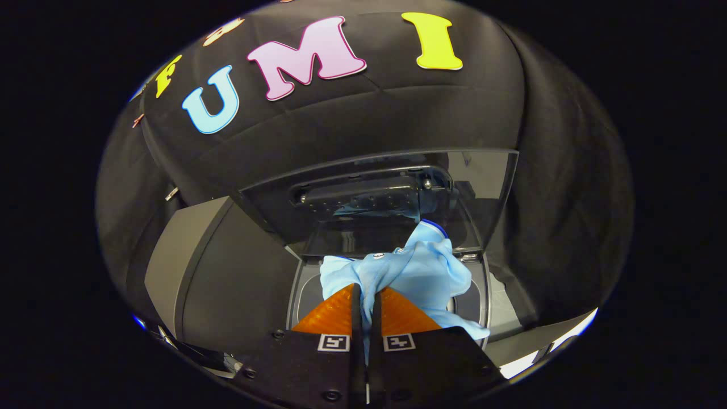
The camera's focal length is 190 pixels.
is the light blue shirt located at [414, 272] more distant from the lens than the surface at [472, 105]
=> No
